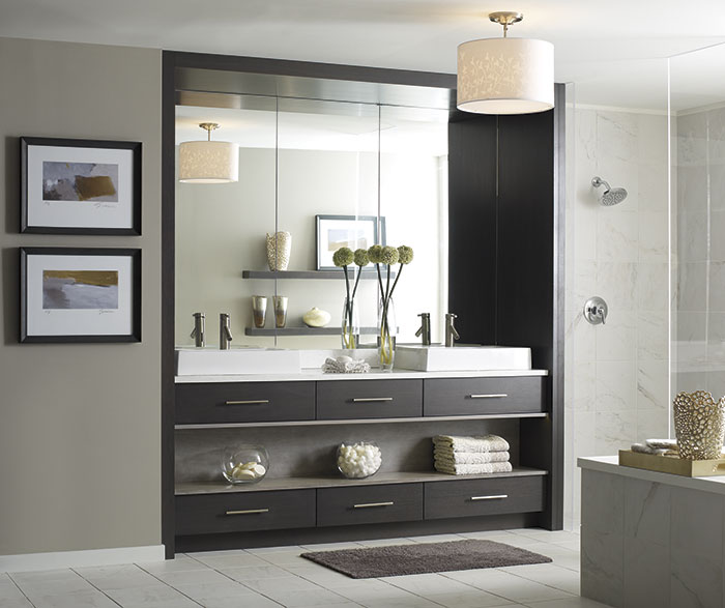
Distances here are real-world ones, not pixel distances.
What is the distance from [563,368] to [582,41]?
1.64 meters

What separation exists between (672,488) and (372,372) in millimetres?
1890

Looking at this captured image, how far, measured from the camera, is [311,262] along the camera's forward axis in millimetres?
5289

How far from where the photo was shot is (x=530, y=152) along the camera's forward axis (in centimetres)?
545

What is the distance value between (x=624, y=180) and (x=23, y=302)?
2915mm

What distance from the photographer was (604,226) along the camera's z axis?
5.58 meters

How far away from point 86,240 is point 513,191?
222 cm

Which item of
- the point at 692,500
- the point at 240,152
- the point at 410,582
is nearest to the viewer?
the point at 692,500

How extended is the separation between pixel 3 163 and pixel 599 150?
2.88 m

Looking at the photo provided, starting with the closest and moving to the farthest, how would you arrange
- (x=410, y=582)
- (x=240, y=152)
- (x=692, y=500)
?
(x=692, y=500)
(x=410, y=582)
(x=240, y=152)

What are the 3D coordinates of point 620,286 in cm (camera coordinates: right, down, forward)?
(131, -9, 546)

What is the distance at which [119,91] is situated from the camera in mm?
4547

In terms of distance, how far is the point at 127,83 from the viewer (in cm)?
456

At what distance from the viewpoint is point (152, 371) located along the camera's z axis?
4.60 m

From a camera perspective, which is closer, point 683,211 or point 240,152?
point 683,211

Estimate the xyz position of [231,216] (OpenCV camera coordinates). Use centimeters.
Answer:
(-63, -42, 515)

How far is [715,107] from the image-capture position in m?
4.29

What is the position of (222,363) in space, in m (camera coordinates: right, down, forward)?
(-0.62, 0.26, 4.77)

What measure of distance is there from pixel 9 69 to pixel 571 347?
2937 millimetres

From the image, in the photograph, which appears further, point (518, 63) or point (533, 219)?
point (533, 219)

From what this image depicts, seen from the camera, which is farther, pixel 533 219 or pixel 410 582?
pixel 533 219

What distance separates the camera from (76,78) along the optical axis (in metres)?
4.48

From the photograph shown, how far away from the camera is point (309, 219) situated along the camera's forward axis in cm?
531
